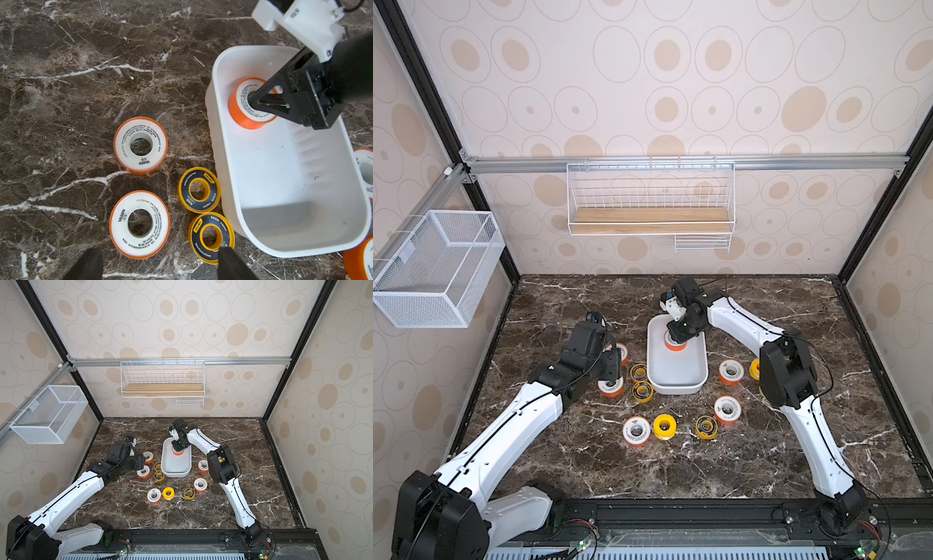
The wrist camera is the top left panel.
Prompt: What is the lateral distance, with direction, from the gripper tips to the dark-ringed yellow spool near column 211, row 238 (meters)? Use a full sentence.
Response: Relative to the jaws, the side-to-side position of the dark-ringed yellow spool near column 211, row 238 is 0.070 meters right.

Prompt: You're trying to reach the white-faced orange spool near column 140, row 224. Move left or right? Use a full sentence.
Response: With the gripper as reference, the white-faced orange spool near column 140, row 224 sits to the left.

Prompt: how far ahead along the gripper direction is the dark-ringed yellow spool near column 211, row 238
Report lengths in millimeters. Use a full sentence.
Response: The forward offset of the dark-ringed yellow spool near column 211, row 238 from the gripper's fingertips along the gripper's axis is 111 millimeters.

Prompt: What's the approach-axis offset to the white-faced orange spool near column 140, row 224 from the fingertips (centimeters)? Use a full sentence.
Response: For the fingertips to be even with the white-faced orange spool near column 140, row 224, the arm must advance 11.7 centimeters.

